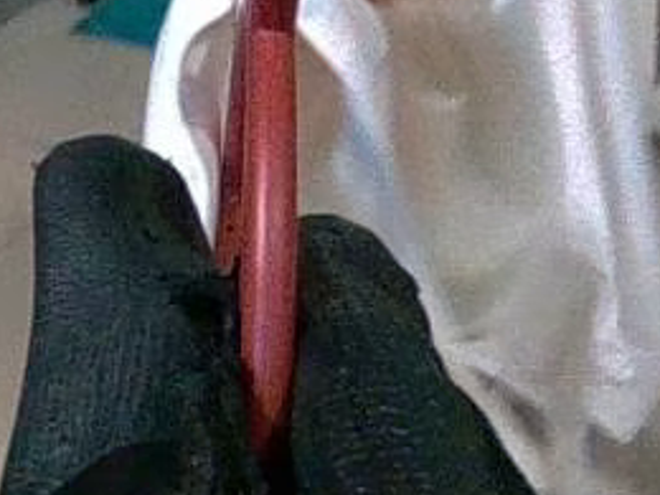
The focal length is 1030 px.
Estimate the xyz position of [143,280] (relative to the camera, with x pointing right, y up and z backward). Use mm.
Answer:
(-14, -2, -74)

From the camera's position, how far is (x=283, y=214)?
8.0 cm

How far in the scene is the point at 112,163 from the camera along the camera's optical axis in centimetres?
9.1

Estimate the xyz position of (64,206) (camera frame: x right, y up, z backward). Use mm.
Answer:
(-23, 3, -86)

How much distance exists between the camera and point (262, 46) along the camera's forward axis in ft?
0.282

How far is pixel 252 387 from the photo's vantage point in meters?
0.070

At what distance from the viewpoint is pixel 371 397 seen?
2.74 inches

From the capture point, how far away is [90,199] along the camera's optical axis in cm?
8.5

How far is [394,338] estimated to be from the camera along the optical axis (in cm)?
7.6

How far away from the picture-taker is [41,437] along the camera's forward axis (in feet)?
0.208

